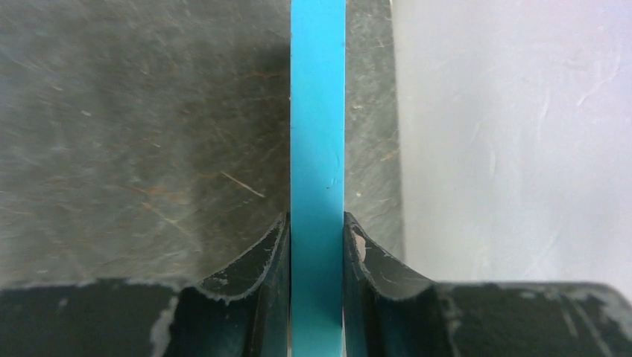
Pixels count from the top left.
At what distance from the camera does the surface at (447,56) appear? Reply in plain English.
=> That's 23.6 inches.
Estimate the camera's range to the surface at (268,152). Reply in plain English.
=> 16.4 inches from the camera.
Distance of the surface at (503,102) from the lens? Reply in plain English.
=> Looks like 21.7 inches.
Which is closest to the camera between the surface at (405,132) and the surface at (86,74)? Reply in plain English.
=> The surface at (86,74) is the nearer one.
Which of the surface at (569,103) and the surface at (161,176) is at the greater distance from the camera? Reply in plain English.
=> My answer is the surface at (569,103).
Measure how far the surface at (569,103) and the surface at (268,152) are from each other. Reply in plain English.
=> Around 18.3 inches.
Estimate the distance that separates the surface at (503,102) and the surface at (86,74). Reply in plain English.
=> Roughly 23.1 inches.
